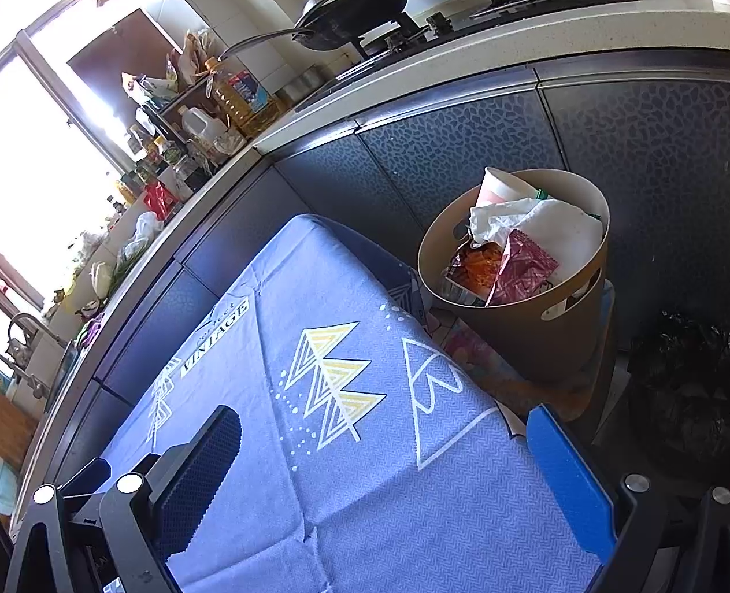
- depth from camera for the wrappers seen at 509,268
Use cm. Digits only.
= 30.5
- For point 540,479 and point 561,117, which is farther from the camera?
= point 561,117
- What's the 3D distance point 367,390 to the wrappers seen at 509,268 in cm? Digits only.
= 16.8
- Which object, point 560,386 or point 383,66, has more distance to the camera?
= point 383,66
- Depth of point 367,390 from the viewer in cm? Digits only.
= 26.8
